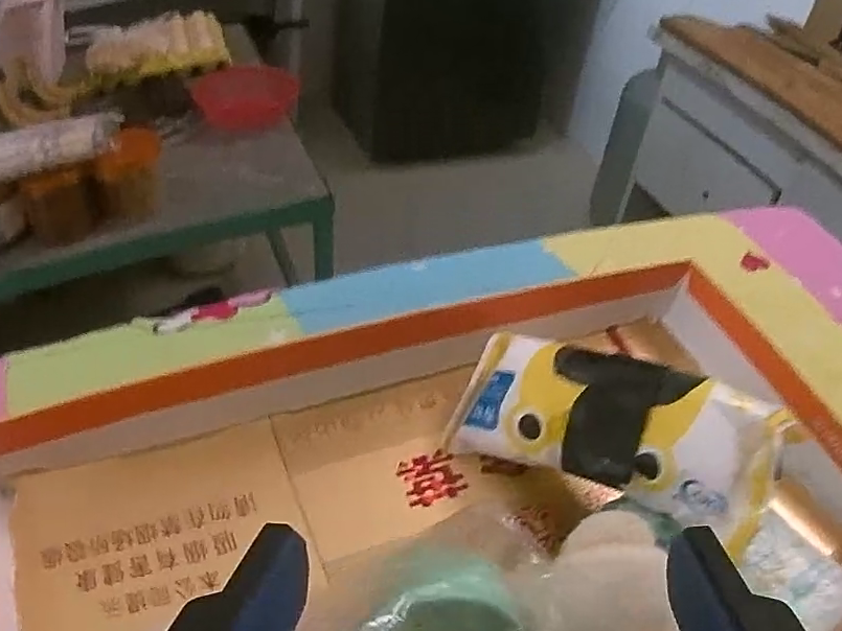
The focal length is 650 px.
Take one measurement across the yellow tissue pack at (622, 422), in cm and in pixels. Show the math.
Real size ≈ 4.0 cm
Edges: (600, 483), (645, 361)
Size in the image = sqrt((645 - 600)^2 + (483 - 361)^2) = 130 px
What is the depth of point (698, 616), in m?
0.098
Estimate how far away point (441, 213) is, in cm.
174.2
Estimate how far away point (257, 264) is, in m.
1.424
